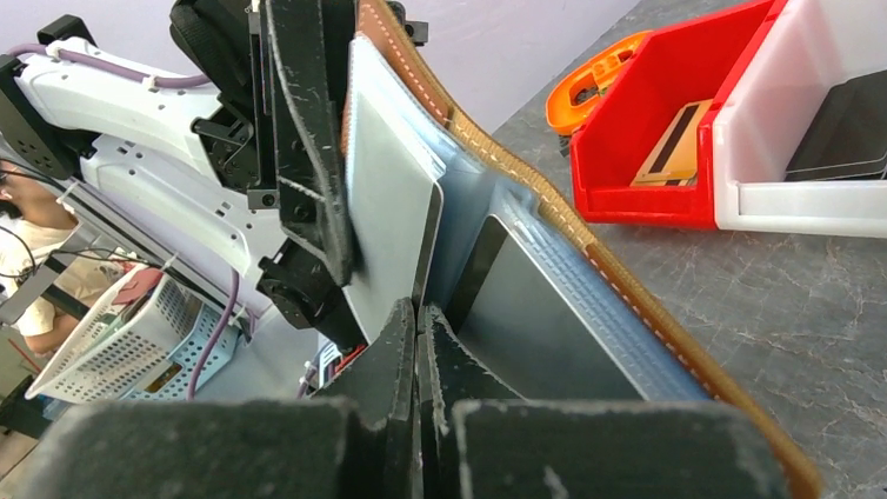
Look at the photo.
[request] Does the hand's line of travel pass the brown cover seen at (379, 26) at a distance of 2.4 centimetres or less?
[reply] no
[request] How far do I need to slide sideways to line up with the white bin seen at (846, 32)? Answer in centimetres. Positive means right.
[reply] +28.9
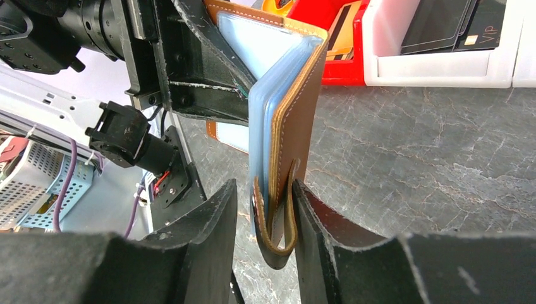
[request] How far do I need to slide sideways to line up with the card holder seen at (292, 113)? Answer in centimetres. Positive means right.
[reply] +1.3
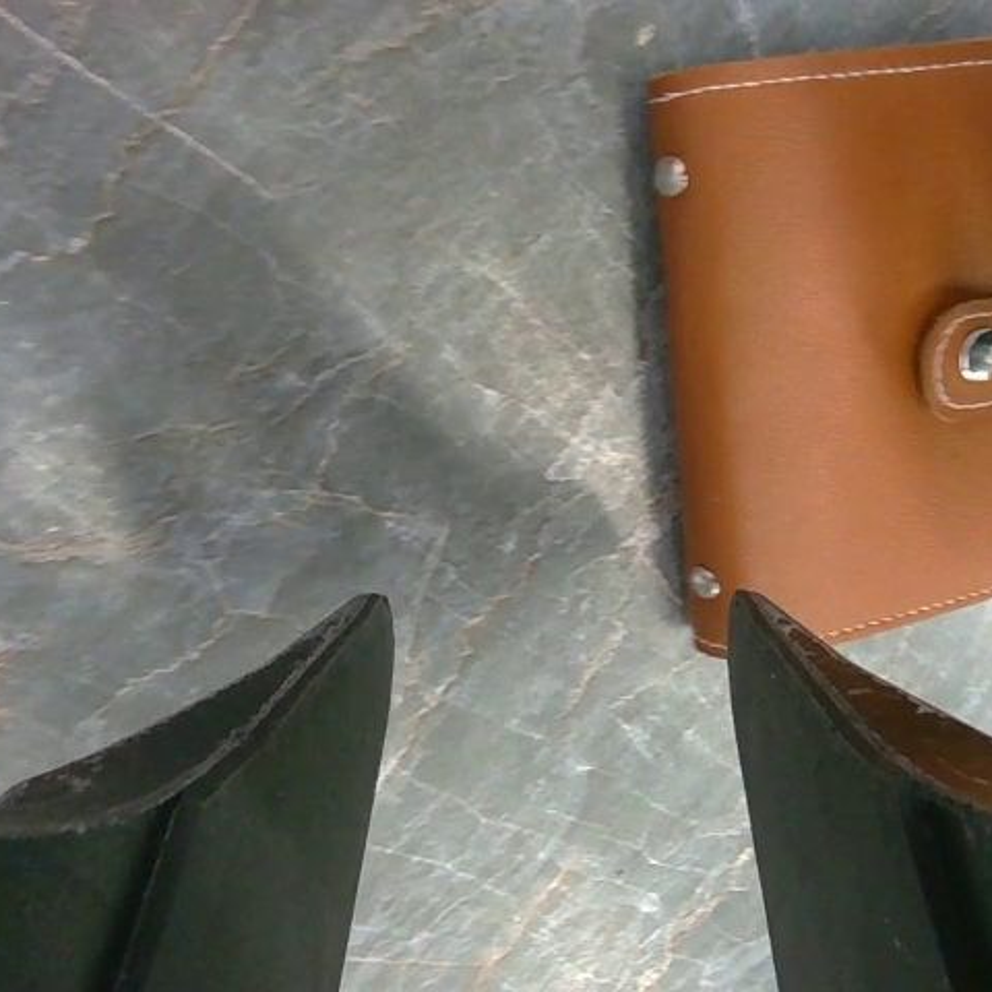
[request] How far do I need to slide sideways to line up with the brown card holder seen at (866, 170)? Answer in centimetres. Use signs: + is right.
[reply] +5.2
